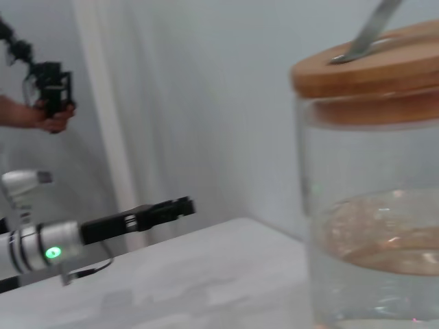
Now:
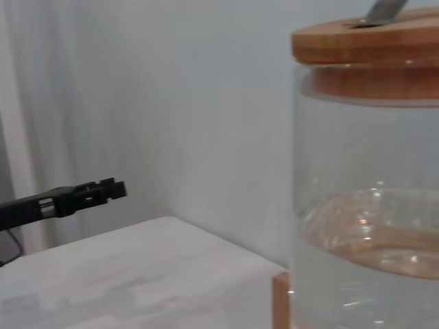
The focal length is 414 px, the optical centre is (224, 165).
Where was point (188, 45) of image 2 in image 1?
[249, 58]
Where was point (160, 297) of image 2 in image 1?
[232, 294]
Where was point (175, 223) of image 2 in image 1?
[250, 224]
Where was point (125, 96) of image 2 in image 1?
[199, 108]
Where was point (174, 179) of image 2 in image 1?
[246, 183]
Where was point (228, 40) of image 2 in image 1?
[284, 51]
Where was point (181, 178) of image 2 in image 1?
[252, 182]
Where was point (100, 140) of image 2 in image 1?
[181, 150]
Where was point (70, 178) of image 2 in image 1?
[160, 185]
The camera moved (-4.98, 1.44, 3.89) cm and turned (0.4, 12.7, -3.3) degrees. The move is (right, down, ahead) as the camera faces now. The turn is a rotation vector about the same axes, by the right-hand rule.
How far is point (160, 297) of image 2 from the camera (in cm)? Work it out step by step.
Same point in image 1: (232, 294)
Lens distortion: small
With the camera's turn undone = (232, 294) rotated by (-0.4, -12.7, 3.3) degrees = (131, 298)
Disparity in x = 131 - 160 = -29 px
Pixels from centre = 131 - 224 = -93 px
Depth = (focal length · move right - pixels from centre · move ahead) / disparity = (414 · (-4.98) - (-93) · 3.89) / (-29) = (-2061.72 - (-361.77)) / (-29) = -1699.95 / (-29) = 58.6 cm
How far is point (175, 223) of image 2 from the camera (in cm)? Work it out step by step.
Same point in image 1: (250, 224)
Lens distortion: small
With the camera's turn undone = (250, 224) rotated by (-0.4, -12.7, 3.3) degrees = (154, 226)
Disparity in x = 154 - 175 = -21 px
Pixels from centre = 154 - 224 = -70 px
Depth = (focal length · move right - pixels from centre · move ahead) / disparity = (414 · (-4.98) - (-70) · 3.89) / (-21) = (-2061.72 - (-272.3)) / (-21) = -1789.42 / (-21) = 85.2 cm
